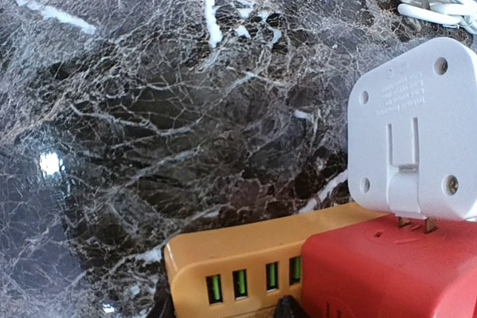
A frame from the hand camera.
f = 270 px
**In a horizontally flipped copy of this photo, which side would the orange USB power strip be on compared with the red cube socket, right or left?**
Right

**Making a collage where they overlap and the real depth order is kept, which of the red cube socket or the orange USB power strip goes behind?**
The orange USB power strip

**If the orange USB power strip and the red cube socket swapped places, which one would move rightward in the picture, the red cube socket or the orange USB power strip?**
The orange USB power strip

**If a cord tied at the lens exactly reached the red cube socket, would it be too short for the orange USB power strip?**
Yes

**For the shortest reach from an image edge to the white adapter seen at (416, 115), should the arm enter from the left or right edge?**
Right

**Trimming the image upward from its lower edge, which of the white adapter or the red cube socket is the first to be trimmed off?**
The red cube socket

